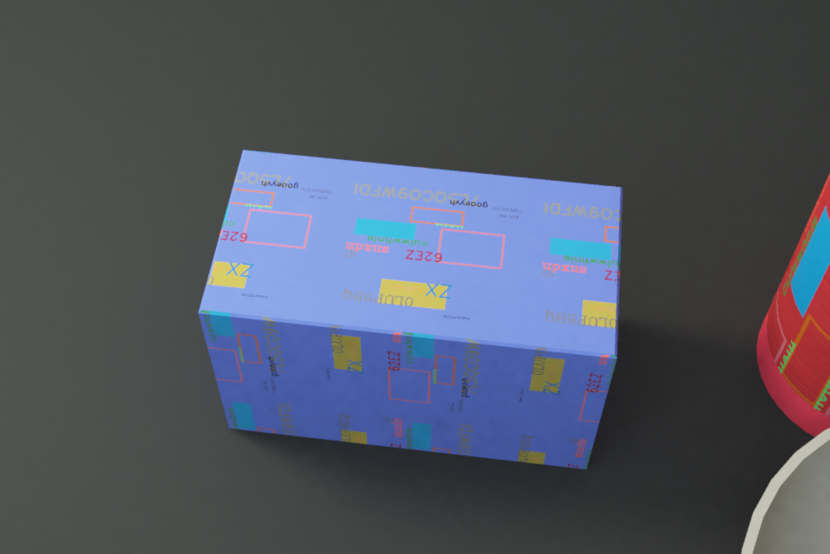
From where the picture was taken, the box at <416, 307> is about 345 millimeters away.
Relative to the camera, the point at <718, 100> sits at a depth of 492 millimeters.
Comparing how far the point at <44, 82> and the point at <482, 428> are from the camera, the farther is the point at <44, 82>.
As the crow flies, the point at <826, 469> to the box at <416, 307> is 136 millimeters.
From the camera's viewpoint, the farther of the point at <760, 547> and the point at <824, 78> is the point at <824, 78>.
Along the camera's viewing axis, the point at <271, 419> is 394 millimeters out.
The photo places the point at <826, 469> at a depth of 364 millimeters.
